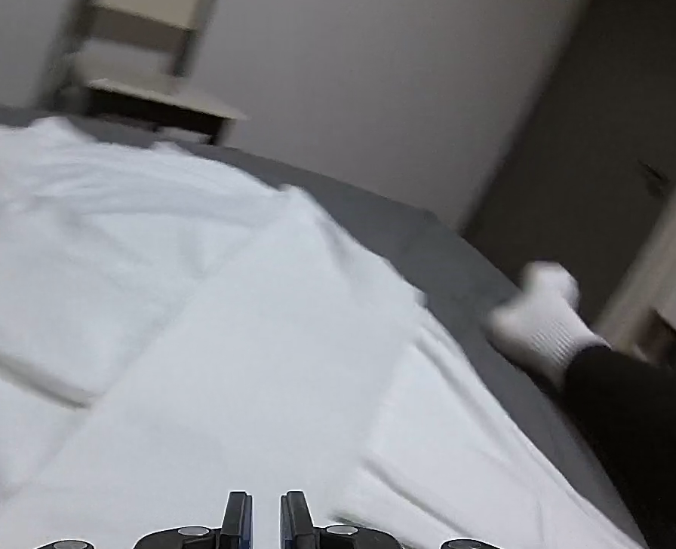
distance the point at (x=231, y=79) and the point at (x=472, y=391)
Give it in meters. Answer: 1.647 meters
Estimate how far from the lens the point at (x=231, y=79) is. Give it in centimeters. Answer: 180.4 centimeters
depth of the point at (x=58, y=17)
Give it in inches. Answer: 54.3 inches
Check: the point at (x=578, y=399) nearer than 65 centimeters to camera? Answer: yes
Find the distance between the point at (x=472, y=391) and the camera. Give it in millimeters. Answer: 400 millimeters
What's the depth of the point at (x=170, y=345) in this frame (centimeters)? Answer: 27.5 centimeters
